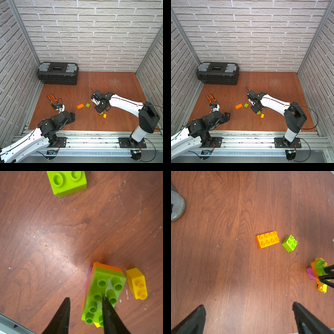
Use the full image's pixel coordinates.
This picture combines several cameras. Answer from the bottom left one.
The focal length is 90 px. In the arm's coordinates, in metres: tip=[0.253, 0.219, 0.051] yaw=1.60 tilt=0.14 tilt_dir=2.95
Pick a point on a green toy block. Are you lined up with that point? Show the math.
Green toy block: pixel (104, 283)
Going straight down, the gripper lands at: (87, 300)
Gap right in the image ≈ 0.018 m
Gap up in the image ≈ 0.020 m
Image right, in the arm's axes = (cos(yaw), sin(yaw)) = (cos(1.60), sin(1.60)) = (-0.029, 1.000)
Image up, in the arm's axes = (-sin(yaw), cos(yaw)) = (-1.000, -0.029)
Move = gap right × image right + gap up × image up = 0.018 × (-0.029, 1.000) + 0.020 × (-1.000, -0.029) = (-0.021, 0.017) m
Goal = tip + move = (0.253, 0.219) + (-0.021, 0.017) = (0.232, 0.236) m
Distance to move = √((-0.021)² + 0.017²) = 0.027 m
Lined up (within 0.02 m)? 0.027 ≥ 0.02, so no
